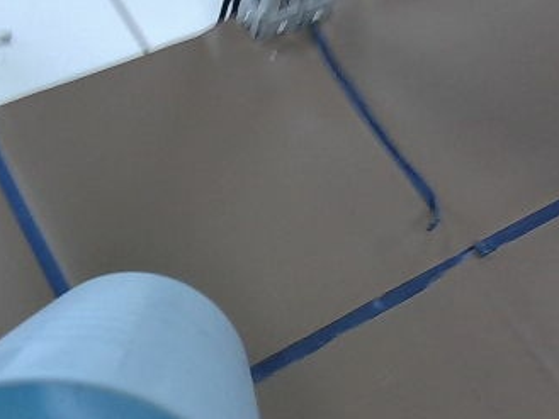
dist the surface at 299,258 to the surface at 68,90?
207 millimeters.
How much further from the camera does the surface at 143,134 appear to be than the surface at 119,319?
388 millimeters.
The surface at 298,56 vs the surface at 299,258, which is nearer the lens?
The surface at 299,258.
Does the gap between the lens and the surface at 405,319 exceed 760 millimeters?
Nope.
Depth of the surface at 384,158 from the viewer?
587 millimeters.
